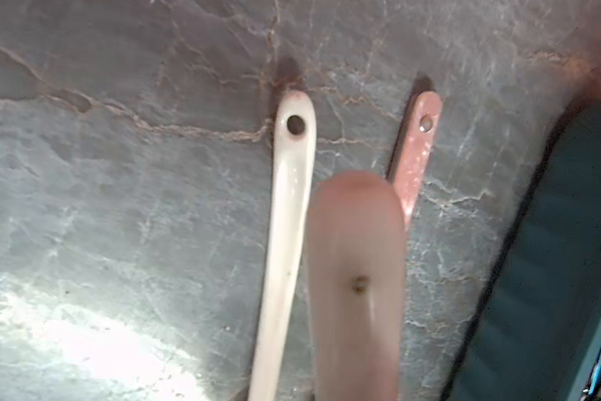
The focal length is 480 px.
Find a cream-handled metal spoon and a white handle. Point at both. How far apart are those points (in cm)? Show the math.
Cream-handled metal spoon: at (362, 343), depth ≈ 7.2 cm
White handle: at (296, 125), depth ≈ 17.1 cm
Offset across the image ≈ 4.7 cm
Depth offset = 17.1 − 7.2 = 9.9 cm
Distance = √(offset across the image² + depth offset²) = √(4.7² + 9.9²) = 11.0 cm
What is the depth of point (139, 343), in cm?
16.4
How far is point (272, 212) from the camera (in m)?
0.174
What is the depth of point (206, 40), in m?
0.152
